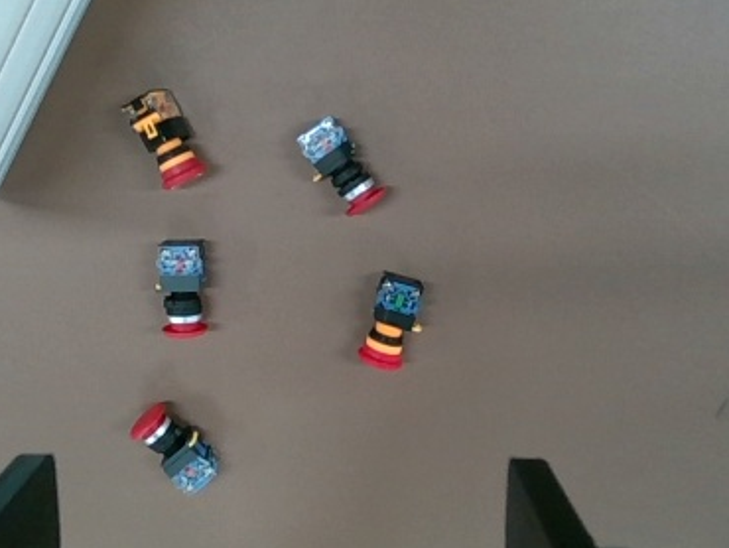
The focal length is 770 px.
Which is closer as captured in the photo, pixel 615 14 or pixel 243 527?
pixel 615 14

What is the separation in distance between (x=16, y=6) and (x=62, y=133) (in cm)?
14.4

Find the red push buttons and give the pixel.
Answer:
[383,318]

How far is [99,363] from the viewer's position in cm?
66.0

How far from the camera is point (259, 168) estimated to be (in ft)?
2.040

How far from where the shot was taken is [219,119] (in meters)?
0.611

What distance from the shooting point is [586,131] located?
622 mm

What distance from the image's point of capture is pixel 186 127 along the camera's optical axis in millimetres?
606

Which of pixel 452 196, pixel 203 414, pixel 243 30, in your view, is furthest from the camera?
pixel 203 414

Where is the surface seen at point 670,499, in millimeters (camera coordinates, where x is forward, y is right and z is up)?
(707, 272, -200)

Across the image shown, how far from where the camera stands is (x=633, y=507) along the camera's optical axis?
708 millimetres

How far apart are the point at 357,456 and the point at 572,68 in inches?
14.84

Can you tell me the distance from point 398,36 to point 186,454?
15.50 inches

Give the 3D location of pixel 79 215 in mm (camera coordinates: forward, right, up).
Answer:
(628, -239, 49)

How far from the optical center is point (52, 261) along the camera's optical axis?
2.088ft

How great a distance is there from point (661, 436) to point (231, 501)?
384 millimetres

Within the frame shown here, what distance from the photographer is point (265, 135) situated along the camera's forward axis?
0.615 m
